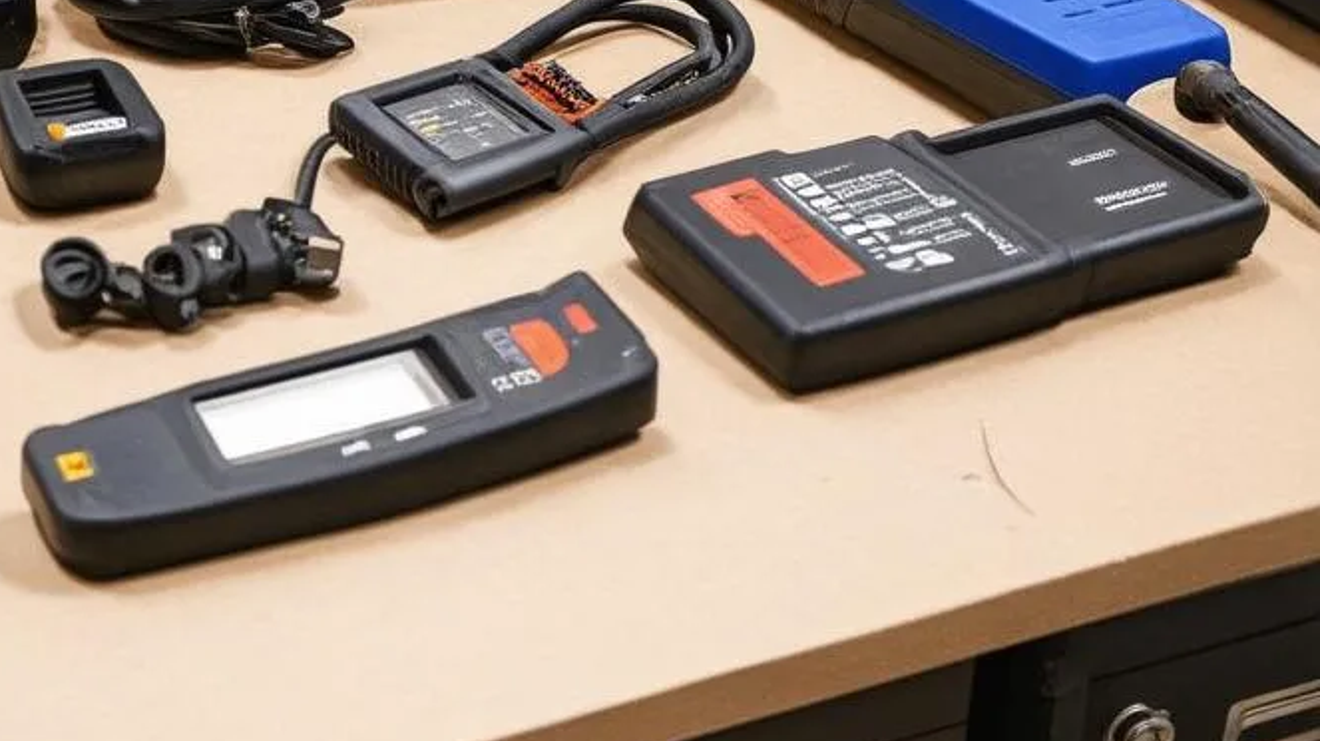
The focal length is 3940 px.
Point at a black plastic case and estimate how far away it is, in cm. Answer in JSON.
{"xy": [940, 236], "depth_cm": 127.1}
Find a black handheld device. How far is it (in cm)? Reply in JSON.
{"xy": [341, 431], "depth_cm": 120.3}
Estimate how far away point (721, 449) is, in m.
1.222
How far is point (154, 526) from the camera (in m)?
1.168
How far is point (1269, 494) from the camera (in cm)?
120.5
